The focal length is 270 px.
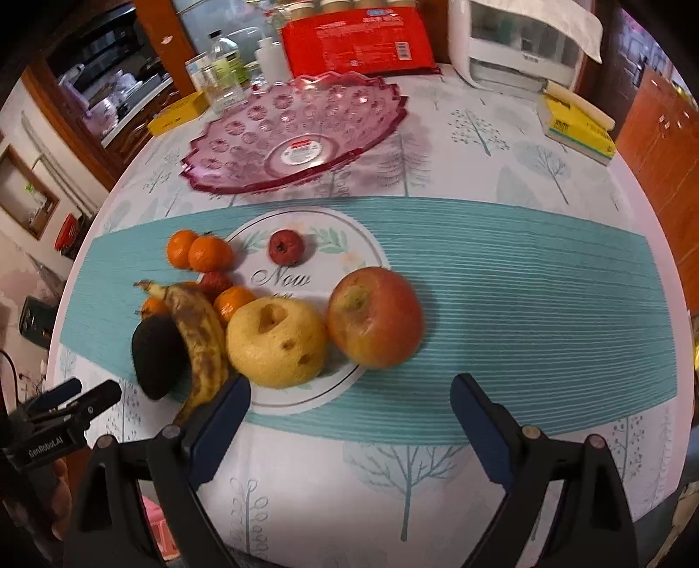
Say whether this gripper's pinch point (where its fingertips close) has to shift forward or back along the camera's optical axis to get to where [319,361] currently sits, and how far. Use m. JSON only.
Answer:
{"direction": "forward", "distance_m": 0.041}

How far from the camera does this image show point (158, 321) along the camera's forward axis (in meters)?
0.191

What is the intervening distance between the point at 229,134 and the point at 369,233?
0.264 metres

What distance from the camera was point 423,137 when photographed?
0.977 ft

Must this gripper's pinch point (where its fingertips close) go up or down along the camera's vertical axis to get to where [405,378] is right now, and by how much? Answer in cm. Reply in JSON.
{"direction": "down", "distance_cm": 2.3}

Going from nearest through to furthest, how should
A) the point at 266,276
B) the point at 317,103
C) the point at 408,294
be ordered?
the point at 408,294, the point at 266,276, the point at 317,103

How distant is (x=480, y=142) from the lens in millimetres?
284

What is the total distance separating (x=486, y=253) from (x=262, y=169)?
0.286m

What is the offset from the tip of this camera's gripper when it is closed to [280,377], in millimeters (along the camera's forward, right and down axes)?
(31, -45, 12)

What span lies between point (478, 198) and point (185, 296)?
0.293m

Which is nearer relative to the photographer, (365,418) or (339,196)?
(365,418)

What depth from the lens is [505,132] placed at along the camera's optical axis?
0.957ft

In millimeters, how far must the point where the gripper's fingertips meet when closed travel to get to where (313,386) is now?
84

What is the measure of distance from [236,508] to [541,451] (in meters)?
0.235

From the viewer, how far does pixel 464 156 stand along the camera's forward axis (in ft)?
0.904

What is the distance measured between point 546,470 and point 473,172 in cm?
30.5

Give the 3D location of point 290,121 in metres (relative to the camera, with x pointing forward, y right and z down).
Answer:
(0.328, -0.090, -0.268)

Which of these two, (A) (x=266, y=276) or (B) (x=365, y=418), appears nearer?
(B) (x=365, y=418)

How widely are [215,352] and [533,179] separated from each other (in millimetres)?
389

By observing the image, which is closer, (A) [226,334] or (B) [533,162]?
(A) [226,334]

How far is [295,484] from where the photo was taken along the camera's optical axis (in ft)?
0.562

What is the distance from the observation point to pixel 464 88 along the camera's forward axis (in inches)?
13.93

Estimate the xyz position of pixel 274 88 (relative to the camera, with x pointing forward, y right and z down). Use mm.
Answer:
(305, -119, -330)

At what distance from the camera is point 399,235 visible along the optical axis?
242 mm

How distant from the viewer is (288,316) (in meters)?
0.171

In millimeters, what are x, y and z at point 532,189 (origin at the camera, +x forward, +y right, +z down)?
(245, 219, -134)

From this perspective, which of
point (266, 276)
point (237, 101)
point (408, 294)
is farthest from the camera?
point (237, 101)
